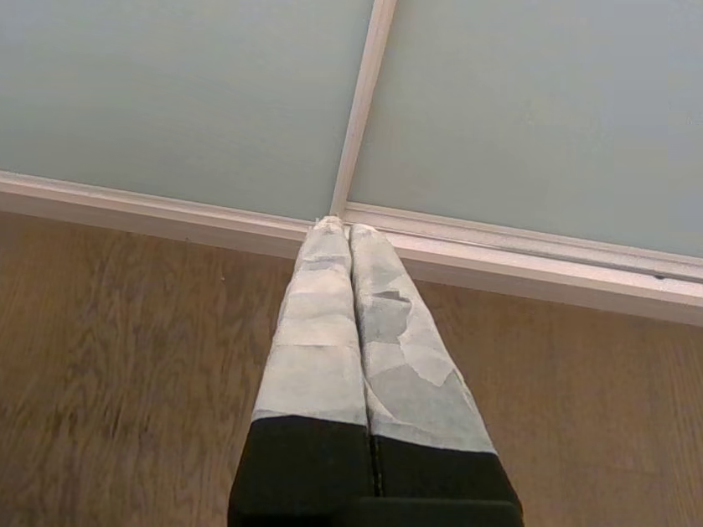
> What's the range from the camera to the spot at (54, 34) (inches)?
About 18.2 in
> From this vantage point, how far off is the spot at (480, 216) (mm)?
About 699 mm
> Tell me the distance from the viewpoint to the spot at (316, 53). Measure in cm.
About 46.7 cm
